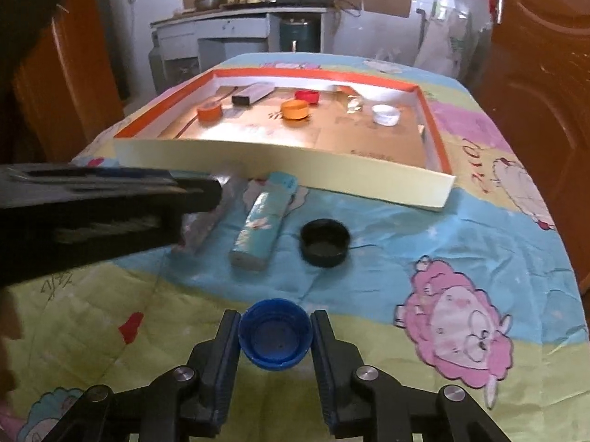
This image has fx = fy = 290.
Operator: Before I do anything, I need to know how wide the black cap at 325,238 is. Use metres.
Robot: About 0.029m
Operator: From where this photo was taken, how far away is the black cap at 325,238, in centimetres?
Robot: About 17.1cm
